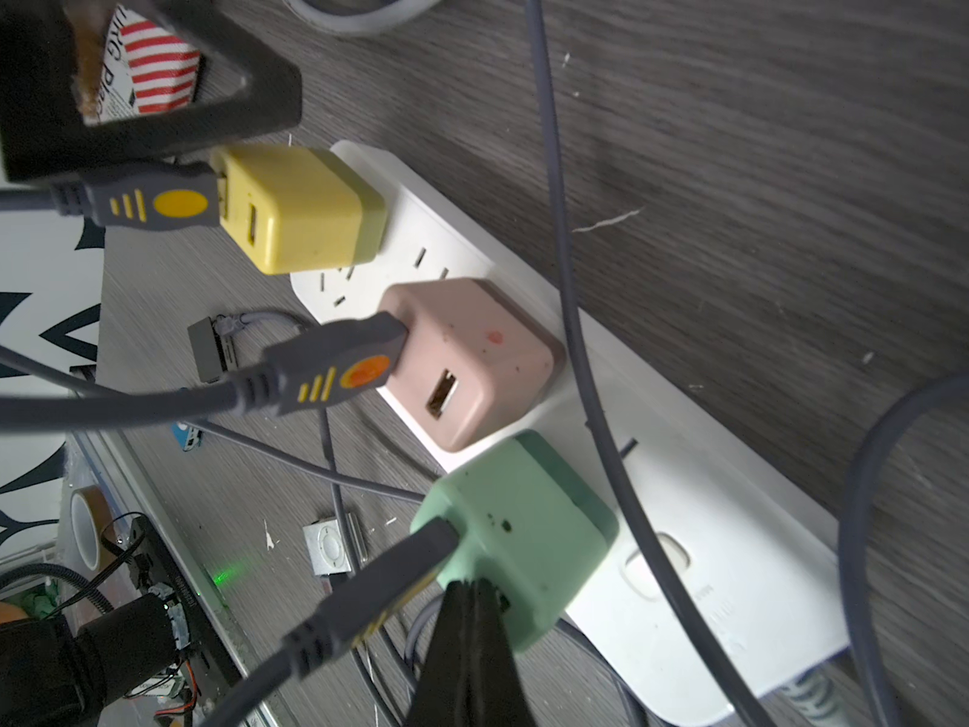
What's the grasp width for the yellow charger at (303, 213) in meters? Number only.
0.052
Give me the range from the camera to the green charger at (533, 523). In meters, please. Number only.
0.102
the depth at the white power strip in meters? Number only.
0.105
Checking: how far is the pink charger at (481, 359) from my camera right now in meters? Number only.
0.092
